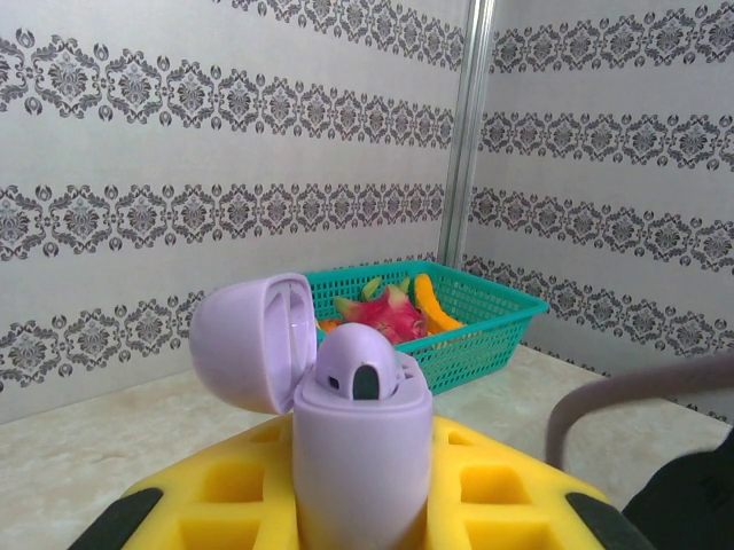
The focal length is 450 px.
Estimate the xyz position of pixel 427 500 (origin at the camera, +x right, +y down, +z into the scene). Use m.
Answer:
(0.009, 0.030, 0.061)

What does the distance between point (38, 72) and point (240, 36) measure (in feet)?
0.708

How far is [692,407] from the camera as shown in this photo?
25.63 inches

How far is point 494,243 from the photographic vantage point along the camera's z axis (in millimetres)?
847

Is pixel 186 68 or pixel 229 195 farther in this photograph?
pixel 229 195

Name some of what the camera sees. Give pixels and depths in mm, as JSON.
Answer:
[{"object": "lilac charging case", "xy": [361, 458], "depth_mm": 57}]

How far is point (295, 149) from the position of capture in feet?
2.018

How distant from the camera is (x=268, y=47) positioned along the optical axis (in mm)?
551

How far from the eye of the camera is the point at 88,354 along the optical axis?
494 mm

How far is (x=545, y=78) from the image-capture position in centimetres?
73.7

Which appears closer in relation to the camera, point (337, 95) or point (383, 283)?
point (337, 95)

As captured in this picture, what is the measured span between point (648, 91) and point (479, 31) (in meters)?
0.300

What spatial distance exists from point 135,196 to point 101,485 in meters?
0.288

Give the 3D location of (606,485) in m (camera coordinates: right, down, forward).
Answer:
(0.240, 0.201, 0.433)

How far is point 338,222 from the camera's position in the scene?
0.703 m

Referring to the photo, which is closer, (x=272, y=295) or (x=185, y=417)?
(x=272, y=295)

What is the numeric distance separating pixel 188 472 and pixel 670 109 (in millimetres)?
768

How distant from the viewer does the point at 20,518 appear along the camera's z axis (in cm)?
34.7
